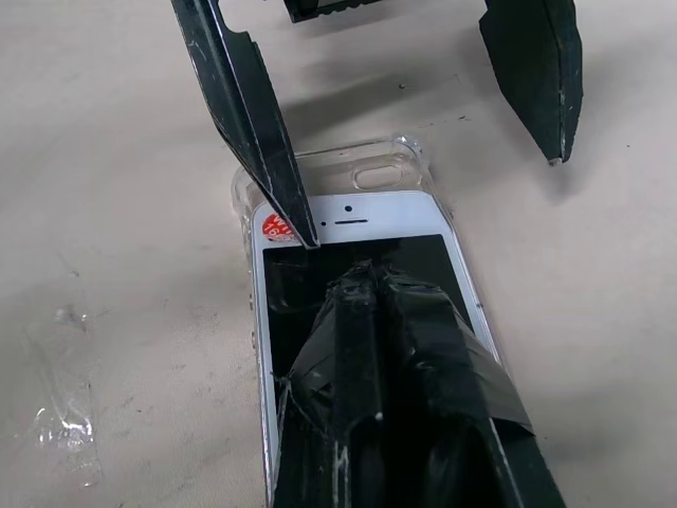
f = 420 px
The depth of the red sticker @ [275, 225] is 11 centimetres.
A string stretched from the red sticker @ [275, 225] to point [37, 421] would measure 8 centimetres.
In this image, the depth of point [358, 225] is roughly 12 centimetres.
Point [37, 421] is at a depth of 10 centimetres.
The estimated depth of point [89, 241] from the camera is 12 centimetres.
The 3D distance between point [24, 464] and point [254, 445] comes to 6 centimetres.
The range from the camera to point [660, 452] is 10 centimetres.
